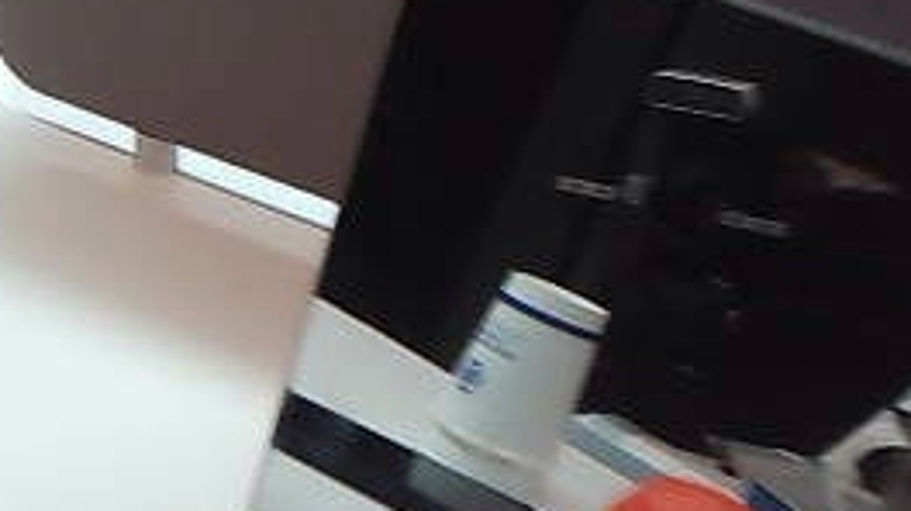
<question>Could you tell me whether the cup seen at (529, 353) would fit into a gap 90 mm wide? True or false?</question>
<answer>True</answer>
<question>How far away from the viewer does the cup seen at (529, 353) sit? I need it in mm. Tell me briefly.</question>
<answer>From the viewpoint of this photo, the cup seen at (529, 353) is 488 mm away.</answer>
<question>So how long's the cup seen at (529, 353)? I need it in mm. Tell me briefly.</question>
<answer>The overall length of the cup seen at (529, 353) works out to 59 mm.</answer>
